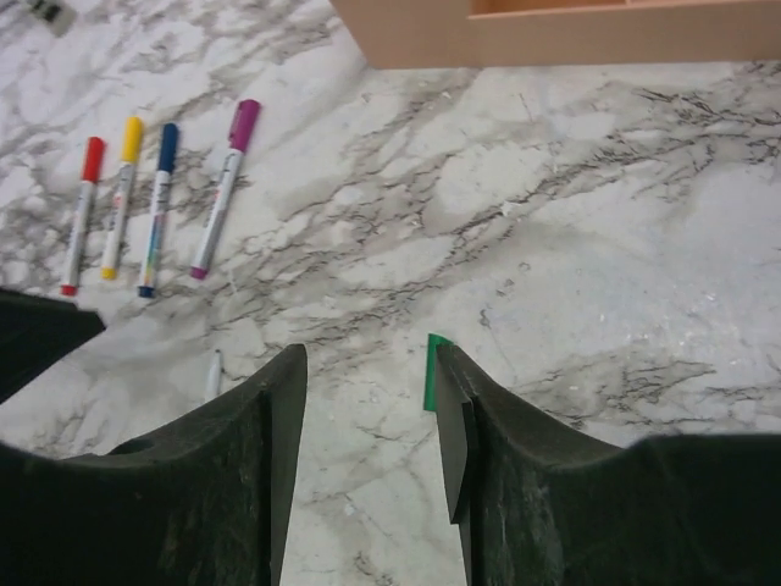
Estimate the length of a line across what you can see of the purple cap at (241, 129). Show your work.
True size ≈ 3.9 cm
Edges: (235, 148), (251, 100)
Apparent size = √((251 - 235)² + (148 - 100)²) = 51 px
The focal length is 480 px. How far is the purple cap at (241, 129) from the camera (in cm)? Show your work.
Distance = focal length · true size / apparent size = 480 · 3.9 / 51 = 36.7 cm
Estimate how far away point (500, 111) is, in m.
0.29
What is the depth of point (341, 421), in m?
0.28
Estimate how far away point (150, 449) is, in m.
0.07
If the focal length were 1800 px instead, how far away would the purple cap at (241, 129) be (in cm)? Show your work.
Distance = focal length · true size / apparent size = 1800 · 3.9 / 51 = 137.6 cm
